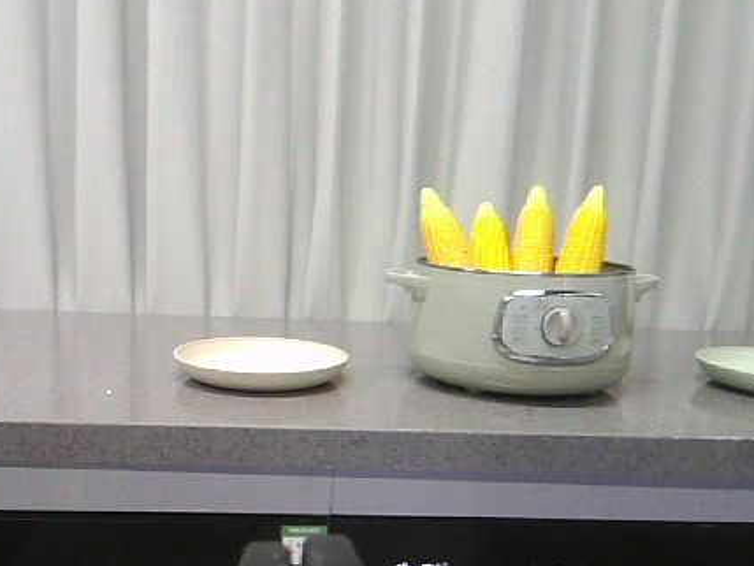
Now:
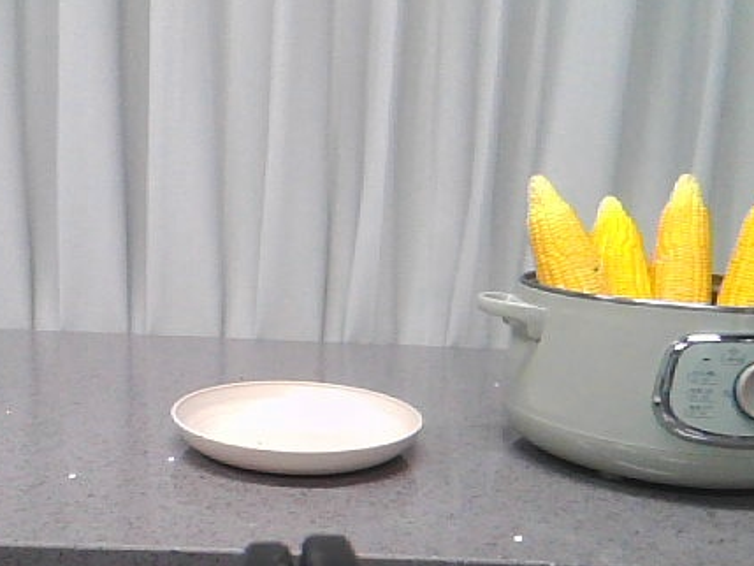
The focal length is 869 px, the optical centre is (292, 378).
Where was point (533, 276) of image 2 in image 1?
[425, 258]
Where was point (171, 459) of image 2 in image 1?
[175, 385]
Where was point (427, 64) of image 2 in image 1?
[364, 99]
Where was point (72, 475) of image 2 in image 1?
[108, 392]
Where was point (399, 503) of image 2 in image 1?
[327, 405]
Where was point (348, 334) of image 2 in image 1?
[306, 311]
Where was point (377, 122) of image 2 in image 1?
[325, 144]
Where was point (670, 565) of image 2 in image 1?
[490, 431]
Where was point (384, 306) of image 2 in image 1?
[334, 288]
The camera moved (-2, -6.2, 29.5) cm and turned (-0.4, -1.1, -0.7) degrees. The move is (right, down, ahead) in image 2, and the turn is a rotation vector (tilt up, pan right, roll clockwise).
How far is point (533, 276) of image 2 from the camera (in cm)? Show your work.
In image 1: (425, 258)
Lens distortion: small
With the camera's turn undone = (425, 258) rotated by (0.4, 1.1, 0.7) degrees = (444, 253)
Shift in x = 444 - 533 = -89 px
Pixels from centre = 444 - 292 = 152 px
Depth = (focal length * move right - pixels from centre * move ahead) / shift = (869 * (-2) - 152 * 29.5) / (-89) = (-1738 - 4484) / (-89) = -6222 / (-89) = 69.9 cm
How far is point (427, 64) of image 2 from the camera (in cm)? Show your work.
In image 1: (364, 99)
Lens distortion: small
With the camera's turn undone = (364, 99) rotated by (0.4, 1.1, 0.7) degrees = (384, 93)
Shift in x = 384 - 427 = -43 px
Pixels from centre = 384 - 292 = 92 px
Depth = (focal length * move right - pixels from centre * move ahead) / shift = (869 * (-2) - 92 * 29.5) / (-43) = (-1738 - 2714) / (-43) = -4452 / (-43) = 103.5 cm
